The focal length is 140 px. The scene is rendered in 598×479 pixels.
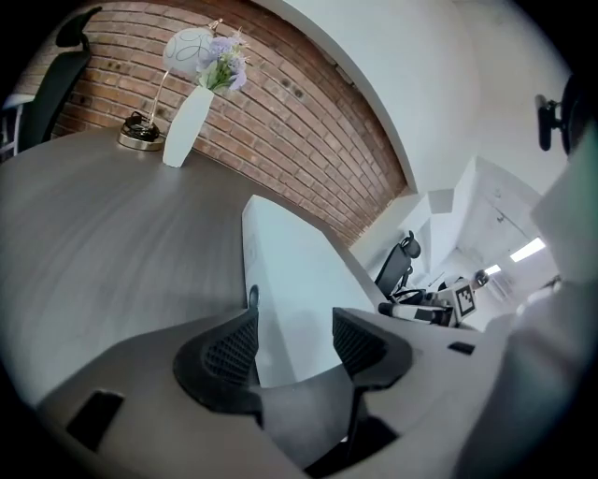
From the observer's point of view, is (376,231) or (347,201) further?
(376,231)

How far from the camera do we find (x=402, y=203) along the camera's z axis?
101.7cm

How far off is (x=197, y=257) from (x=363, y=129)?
936 millimetres

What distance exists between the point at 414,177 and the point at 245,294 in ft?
3.93

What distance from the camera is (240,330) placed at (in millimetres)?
70

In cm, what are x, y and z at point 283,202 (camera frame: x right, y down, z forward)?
(-7.3, -18.1, 67.9)

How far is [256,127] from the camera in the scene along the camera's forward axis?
501 mm

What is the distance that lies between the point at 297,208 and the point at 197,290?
0.69 m

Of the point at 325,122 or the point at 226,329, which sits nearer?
the point at 226,329

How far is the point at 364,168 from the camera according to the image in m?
0.80

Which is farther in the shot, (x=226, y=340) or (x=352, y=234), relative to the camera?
(x=352, y=234)

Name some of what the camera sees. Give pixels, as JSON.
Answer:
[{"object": "folder", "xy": [294, 272]}]

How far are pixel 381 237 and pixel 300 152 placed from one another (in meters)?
0.93

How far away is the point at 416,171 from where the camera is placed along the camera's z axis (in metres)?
0.76

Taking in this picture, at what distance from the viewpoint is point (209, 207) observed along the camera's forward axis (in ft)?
0.87

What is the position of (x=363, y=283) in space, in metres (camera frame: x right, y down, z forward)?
(0.258, 0.175, 0.523)

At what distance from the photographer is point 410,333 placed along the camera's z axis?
0.04 m

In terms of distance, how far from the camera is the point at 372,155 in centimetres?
75.4
